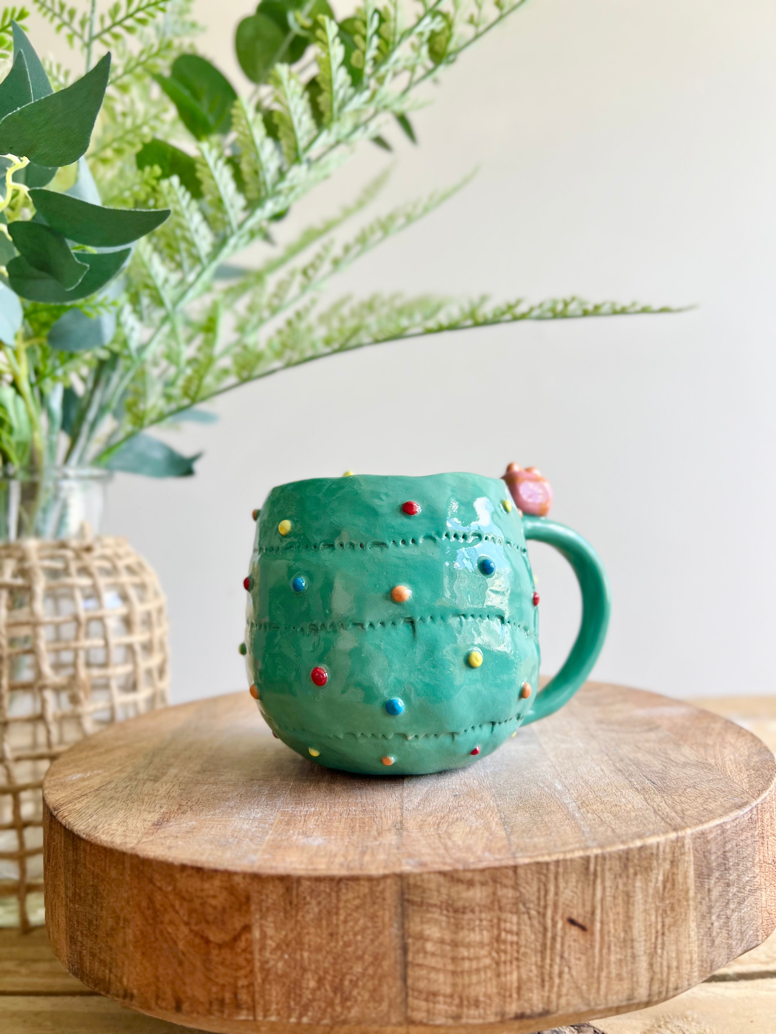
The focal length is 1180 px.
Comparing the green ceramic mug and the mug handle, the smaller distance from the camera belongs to the green ceramic mug.
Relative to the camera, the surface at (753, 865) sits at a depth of 36.8 cm.
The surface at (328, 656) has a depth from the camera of 40.3 cm.
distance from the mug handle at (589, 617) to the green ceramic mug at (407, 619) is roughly 10.8 cm
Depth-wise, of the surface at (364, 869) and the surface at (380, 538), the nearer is the surface at (364, 869).
